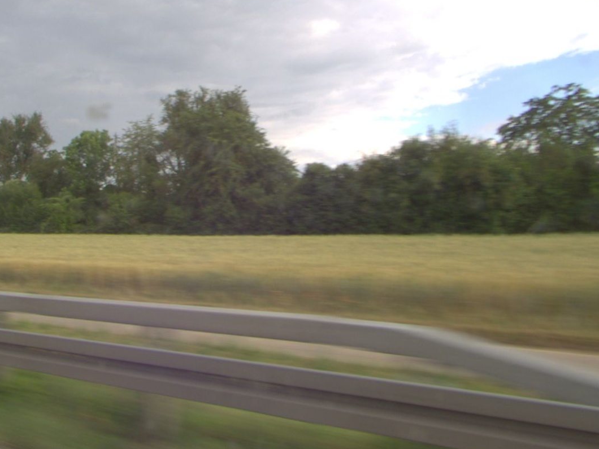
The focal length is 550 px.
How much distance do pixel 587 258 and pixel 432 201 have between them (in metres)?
17.8

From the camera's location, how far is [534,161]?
4113 cm

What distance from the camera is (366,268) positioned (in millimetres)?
14520

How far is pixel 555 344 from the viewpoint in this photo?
417 inches

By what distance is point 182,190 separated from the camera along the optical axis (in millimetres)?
47196

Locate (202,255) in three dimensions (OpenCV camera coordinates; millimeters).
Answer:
(-3674, 1124, 20445)

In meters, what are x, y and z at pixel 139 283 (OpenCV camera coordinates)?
(-4.89, 1.76, 16.53)

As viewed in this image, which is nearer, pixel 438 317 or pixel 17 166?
pixel 438 317

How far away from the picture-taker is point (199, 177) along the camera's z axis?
1733 inches

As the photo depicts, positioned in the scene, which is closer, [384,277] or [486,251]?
[384,277]

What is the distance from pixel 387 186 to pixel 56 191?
122 ft

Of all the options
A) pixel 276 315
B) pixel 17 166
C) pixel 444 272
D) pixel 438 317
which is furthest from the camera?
pixel 17 166

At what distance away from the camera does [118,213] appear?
147 ft

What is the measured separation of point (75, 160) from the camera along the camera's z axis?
55764 millimetres

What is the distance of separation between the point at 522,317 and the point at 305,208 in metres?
26.9

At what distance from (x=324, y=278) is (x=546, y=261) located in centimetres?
717

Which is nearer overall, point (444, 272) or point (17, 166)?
point (444, 272)

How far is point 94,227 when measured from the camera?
1853 inches

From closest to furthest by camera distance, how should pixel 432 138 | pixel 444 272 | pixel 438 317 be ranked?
pixel 438 317, pixel 444 272, pixel 432 138

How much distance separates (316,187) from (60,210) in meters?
25.0

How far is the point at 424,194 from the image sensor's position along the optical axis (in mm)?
35884

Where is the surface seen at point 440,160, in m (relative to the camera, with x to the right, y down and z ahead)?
(8.50, -3.77, 35.30)

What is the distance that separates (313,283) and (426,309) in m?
2.95
